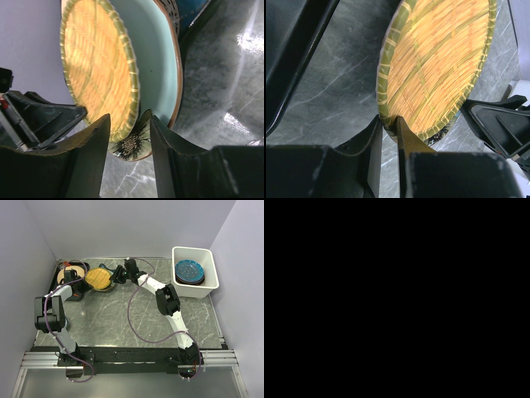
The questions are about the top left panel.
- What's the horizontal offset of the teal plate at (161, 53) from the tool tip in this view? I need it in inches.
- 1.0in right.
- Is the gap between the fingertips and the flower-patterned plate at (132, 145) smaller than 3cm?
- No.
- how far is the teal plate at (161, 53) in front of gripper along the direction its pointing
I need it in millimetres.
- About 26mm.
